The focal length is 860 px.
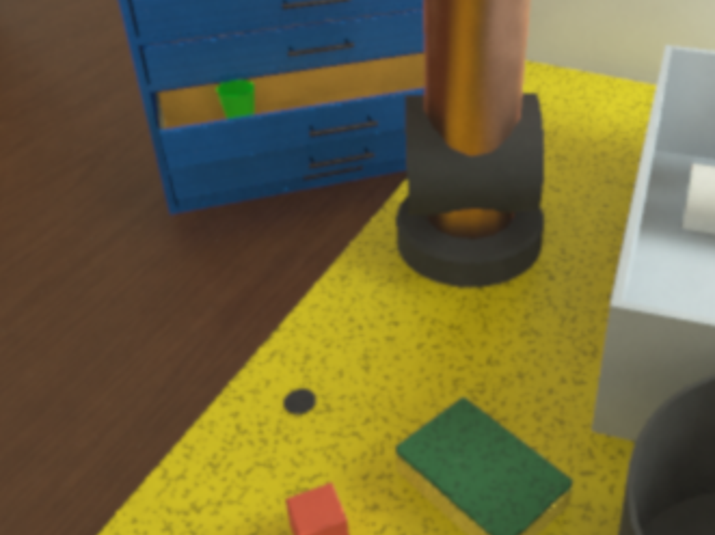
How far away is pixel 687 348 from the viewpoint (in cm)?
52.3

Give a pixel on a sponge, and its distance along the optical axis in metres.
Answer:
(484,477), 0.547 metres

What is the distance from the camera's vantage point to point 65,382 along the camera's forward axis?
5.238 ft

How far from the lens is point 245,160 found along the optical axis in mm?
1797

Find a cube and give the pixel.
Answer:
(318,523)

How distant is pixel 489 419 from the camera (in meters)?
0.584

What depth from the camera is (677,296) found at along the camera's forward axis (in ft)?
2.288

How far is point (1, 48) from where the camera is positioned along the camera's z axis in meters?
2.720

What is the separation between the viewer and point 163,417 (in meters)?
1.515
